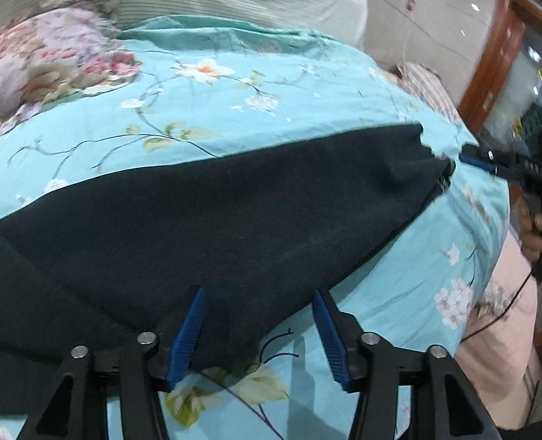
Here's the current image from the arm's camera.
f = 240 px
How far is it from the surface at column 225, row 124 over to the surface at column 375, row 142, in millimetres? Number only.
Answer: 171
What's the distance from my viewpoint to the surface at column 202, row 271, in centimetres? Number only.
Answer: 13.6
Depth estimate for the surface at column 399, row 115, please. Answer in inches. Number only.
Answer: 16.6
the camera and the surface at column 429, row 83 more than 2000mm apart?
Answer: No.
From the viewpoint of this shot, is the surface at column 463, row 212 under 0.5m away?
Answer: Yes.
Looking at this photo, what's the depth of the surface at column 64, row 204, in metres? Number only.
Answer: 0.117
